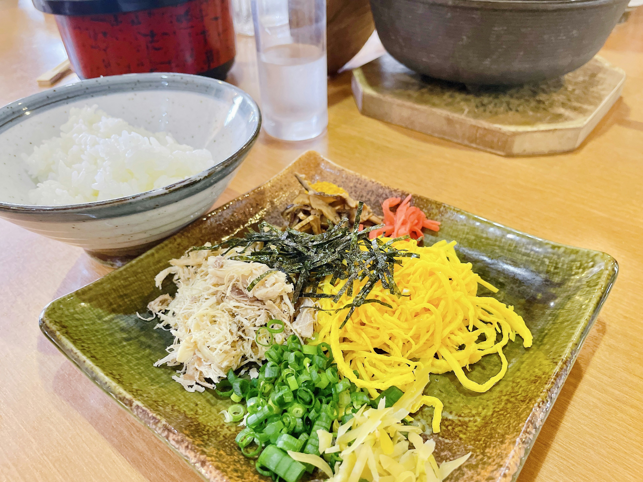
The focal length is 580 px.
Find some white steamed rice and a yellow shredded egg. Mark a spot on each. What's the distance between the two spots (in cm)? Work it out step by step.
White steamed rice: at (107, 160), depth ~ 26.9 cm
Yellow shredded egg: at (420, 324), depth ~ 23.4 cm
Difference in the image plane ~ 15.8 cm
Depth difference = 26.9 - 23.4 = 3.5 cm
Straight-line distance = sqrt(difference in the image plane**2 + depth difference**2) = sqrt(15.8**2 + 3.5**2) = 16.2 cm
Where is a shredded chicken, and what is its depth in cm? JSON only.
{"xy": [221, 315], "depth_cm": 24.0}
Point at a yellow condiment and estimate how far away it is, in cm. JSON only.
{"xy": [328, 188], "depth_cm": 30.7}
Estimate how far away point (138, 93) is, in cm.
32.2
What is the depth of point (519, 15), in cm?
33.6
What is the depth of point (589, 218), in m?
0.32
